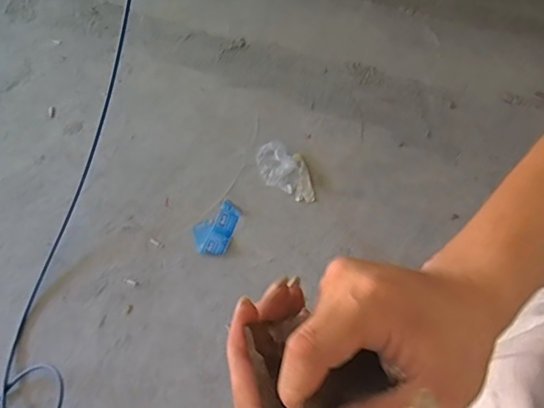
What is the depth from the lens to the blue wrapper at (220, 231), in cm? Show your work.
Edges: (196, 250), (240, 211)
Physical size across the view ≈ 17.9 cm
Size in the image = √((240 - 196)² + (250 - 211)²) = 59 px
Focal length ≈ 470 px
Depth = focal length × physical size / size in the image = 470 × 17.9 / 59 = 142.6 cm
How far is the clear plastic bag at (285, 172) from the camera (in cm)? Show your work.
Edges: (255, 157), (315, 192)
Physical size across the view ≈ 21.6 cm
Size in the image = √((315 - 255)² + (192 - 157)²) = 69 px
Depth = focal length × physical size / size in the image = 470 × 21.6 / 69 = 147.1 cm
